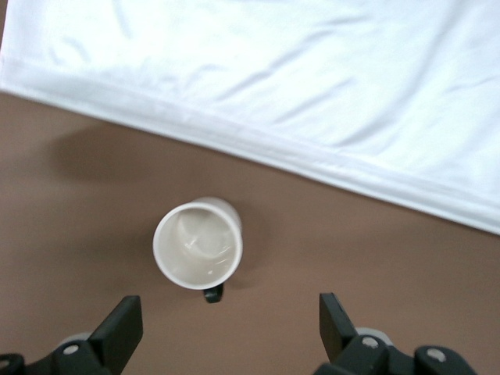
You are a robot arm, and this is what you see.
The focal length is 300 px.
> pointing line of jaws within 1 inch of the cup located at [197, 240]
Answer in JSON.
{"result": false}
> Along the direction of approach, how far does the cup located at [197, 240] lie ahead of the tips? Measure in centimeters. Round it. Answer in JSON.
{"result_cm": 21}
